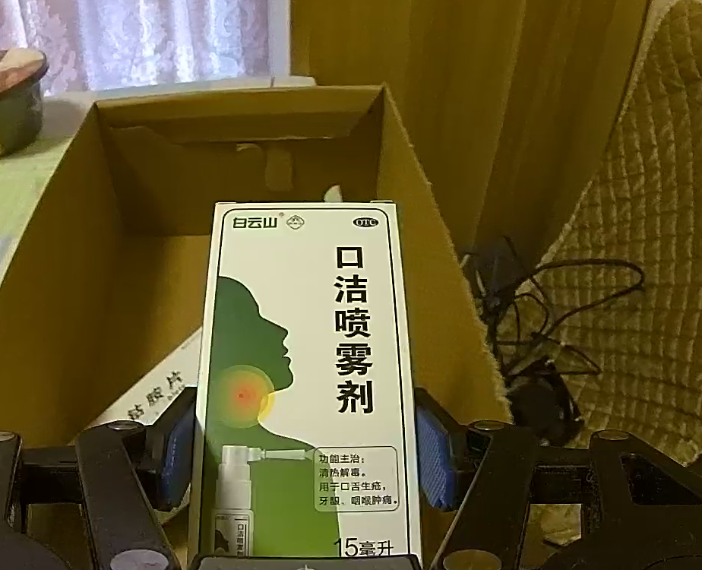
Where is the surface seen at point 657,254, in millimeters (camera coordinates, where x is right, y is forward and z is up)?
(376, 623, 33)

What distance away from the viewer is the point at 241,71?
1.490m

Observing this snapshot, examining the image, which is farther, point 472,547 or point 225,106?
point 225,106

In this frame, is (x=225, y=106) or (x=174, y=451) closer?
(x=174, y=451)

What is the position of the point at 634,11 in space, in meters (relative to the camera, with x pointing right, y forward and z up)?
(0.409, 0.663, 0.378)

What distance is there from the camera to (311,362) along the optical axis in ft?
0.436

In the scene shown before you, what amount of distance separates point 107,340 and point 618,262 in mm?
606

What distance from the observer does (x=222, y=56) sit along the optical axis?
1.451 metres

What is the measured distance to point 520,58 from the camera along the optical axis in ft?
2.307

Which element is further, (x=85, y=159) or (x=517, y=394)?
(x=517, y=394)

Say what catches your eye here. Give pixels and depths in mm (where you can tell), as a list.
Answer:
- white-and-green tablet box (155, 400)
- green-and-white spray box (307, 377): 131 mm
- open cardboard box (33, 286): 262 mm

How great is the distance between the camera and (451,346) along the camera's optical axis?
256 mm

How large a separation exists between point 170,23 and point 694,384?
1.443 meters

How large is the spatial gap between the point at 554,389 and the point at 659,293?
19.7 cm

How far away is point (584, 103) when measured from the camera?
0.769 meters

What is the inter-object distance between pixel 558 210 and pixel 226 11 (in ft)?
3.311

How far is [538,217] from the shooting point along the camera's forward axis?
92.5 centimetres

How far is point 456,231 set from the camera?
90.9 cm
